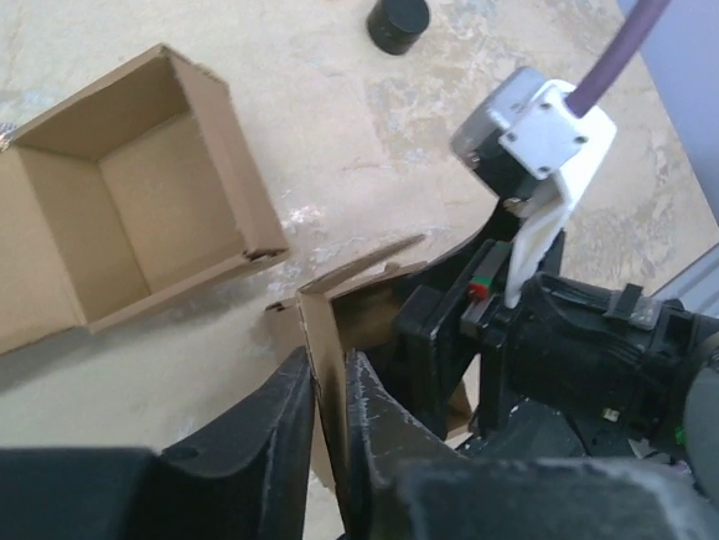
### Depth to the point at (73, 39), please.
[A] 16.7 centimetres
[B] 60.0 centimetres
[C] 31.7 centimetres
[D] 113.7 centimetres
C

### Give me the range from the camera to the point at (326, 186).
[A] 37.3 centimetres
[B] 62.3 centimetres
A

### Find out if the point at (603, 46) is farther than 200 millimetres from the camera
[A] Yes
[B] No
A

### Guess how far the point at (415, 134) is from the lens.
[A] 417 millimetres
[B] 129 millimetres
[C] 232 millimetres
A

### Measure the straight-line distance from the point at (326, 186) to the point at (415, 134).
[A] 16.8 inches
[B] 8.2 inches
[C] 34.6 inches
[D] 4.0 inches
D

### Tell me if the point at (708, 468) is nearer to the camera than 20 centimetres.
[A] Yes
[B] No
A

